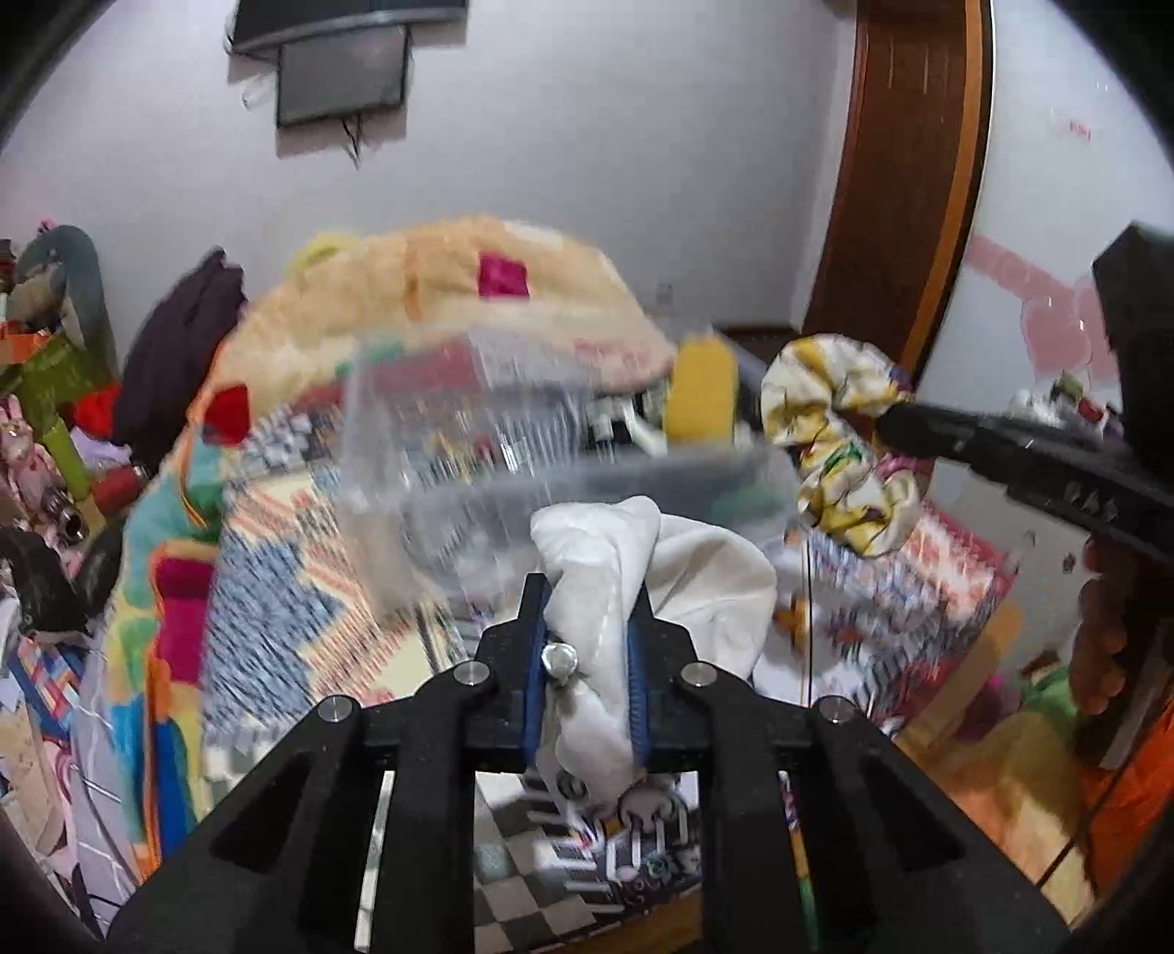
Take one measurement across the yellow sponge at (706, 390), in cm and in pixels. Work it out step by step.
Physical span ~ 3.6 cm
Edge pixels: (670, 387), (737, 394)
Apparent span = sqrt((737 - 670)**2 + (394 - 387)**2) = 67 px
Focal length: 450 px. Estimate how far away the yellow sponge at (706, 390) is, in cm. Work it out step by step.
Distance from the camera = focal length * physical span / apparent span = 450 * 3.6 / 67 = 24.2 cm
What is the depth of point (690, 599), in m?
0.133
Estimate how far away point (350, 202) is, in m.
1.071
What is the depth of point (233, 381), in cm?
46.0
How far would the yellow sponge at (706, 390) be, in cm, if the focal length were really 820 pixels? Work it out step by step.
Distance from the camera = focal length * physical span / apparent span = 820 * 3.6 / 67 = 44.1 cm
